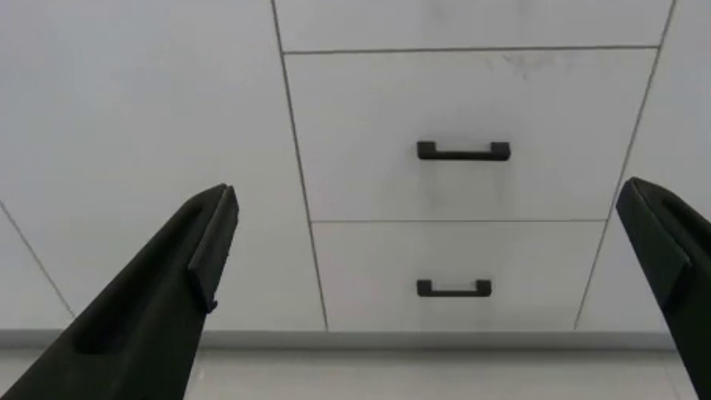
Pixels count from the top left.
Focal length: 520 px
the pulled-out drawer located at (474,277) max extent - 37.2 centimeters
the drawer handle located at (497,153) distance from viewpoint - 57.1 centimeters
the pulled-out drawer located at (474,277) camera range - 71.6 centimeters
